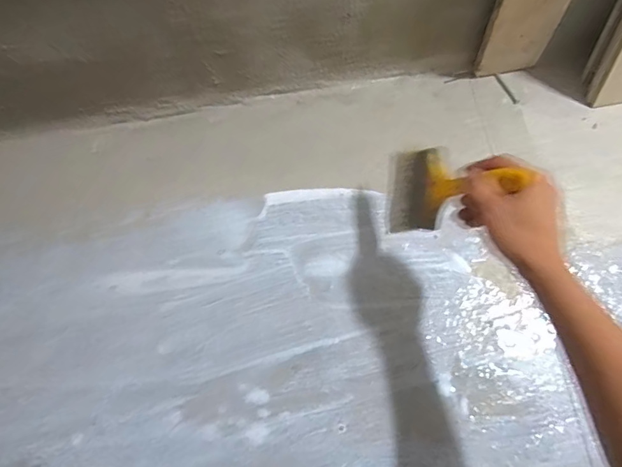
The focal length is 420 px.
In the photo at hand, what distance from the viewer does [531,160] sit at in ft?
2.13

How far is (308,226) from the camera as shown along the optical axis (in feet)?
2.13

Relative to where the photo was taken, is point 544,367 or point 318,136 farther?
point 318,136

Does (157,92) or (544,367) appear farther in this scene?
(157,92)

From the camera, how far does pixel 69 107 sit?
0.73 meters

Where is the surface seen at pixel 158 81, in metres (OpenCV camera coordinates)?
(-0.256, -0.254, 0.698)

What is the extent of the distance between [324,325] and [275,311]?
7.5 centimetres

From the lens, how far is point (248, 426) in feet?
1.82

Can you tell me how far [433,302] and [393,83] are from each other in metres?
0.39

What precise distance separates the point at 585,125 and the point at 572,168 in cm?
8.5

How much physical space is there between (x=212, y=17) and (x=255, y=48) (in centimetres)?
7.8

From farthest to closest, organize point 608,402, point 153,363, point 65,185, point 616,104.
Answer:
point 65,185 > point 616,104 > point 153,363 > point 608,402

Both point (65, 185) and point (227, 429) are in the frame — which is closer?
point (227, 429)

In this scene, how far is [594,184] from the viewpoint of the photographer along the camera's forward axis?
62.4cm

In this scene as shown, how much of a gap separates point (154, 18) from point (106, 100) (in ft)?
0.65

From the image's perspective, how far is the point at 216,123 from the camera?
0.74 metres

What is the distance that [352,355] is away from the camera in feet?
1.89

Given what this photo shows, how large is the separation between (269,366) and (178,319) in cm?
15.6

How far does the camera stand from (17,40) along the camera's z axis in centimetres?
61.7

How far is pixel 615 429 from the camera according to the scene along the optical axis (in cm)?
29.9

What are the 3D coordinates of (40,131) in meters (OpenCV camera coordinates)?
(-0.492, -0.185, 0.756)

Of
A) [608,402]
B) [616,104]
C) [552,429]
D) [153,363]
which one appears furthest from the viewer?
[616,104]

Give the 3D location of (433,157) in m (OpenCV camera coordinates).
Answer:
(0.142, -0.088, 0.482)
